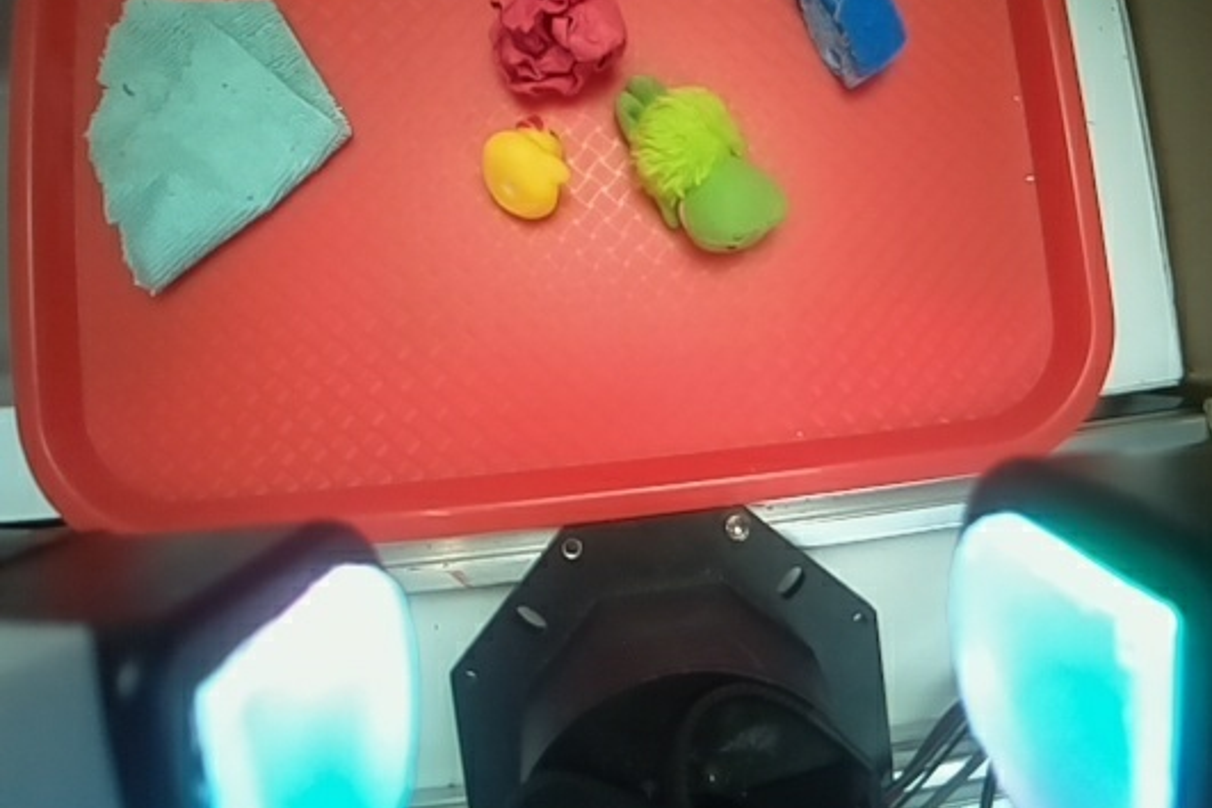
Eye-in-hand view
[request] What's the actual width across the cloth in meters? Reply in plain English.
[reply] Side to side, the width of the cloth is about 0.086 metres.
[request] Give me the depth of the cloth. [meters] Reply in plain English.
[reply] The distance between the lens and the cloth is 0.255 metres.
